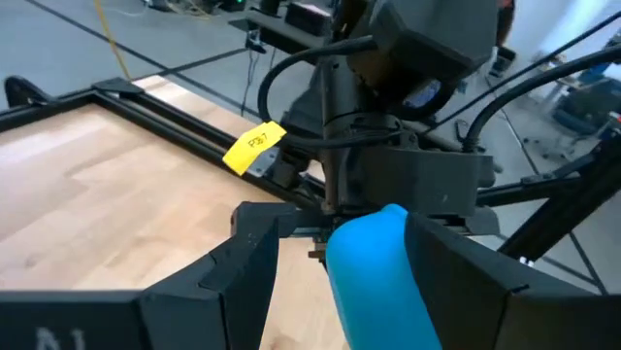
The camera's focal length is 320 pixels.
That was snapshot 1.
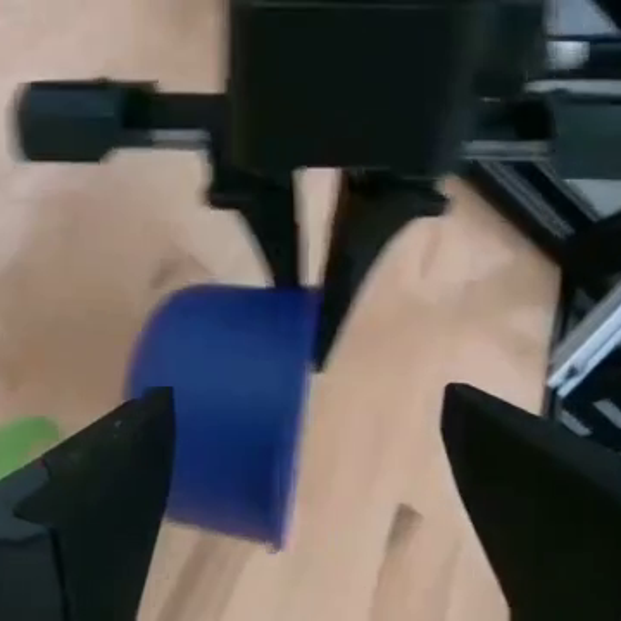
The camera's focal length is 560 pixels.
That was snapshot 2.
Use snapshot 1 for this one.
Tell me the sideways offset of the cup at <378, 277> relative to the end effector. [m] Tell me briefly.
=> My estimate is 0.012 m to the right.
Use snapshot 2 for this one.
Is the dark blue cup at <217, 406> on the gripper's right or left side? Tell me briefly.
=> Left, no doubt.
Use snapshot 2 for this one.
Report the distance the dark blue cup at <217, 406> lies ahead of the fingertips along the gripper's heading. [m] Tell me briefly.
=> Approx. 0.024 m.
